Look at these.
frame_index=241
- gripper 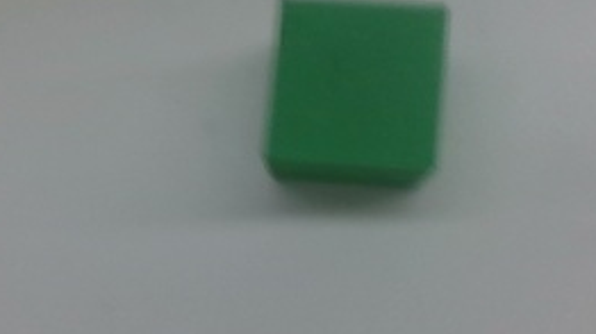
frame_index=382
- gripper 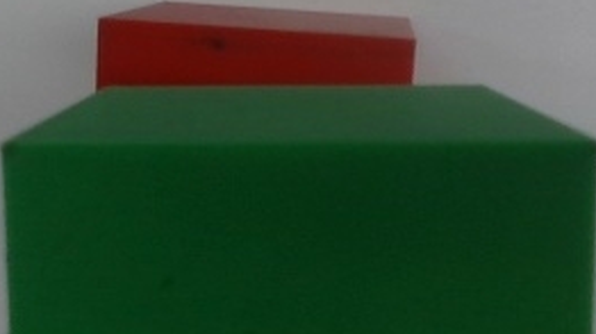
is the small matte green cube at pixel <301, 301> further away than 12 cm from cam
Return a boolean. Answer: false
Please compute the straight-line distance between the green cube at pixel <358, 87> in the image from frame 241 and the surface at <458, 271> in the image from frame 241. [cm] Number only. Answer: 8.0
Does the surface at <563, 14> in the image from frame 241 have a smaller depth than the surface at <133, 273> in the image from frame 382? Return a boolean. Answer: false
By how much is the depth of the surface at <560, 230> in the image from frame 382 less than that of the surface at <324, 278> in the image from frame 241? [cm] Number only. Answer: 24.6
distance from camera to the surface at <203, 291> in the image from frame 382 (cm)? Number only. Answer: 9.2
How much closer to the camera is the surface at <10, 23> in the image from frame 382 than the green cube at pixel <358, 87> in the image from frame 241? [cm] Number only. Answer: 8.4
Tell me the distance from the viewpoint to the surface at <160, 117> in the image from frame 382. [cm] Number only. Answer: 11.5
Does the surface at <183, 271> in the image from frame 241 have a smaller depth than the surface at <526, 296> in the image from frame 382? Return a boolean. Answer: false
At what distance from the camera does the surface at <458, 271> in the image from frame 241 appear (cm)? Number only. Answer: 33.9
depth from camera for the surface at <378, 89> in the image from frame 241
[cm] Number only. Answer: 29.4
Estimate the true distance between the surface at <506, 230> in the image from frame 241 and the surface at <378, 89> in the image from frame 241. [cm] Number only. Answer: 7.8
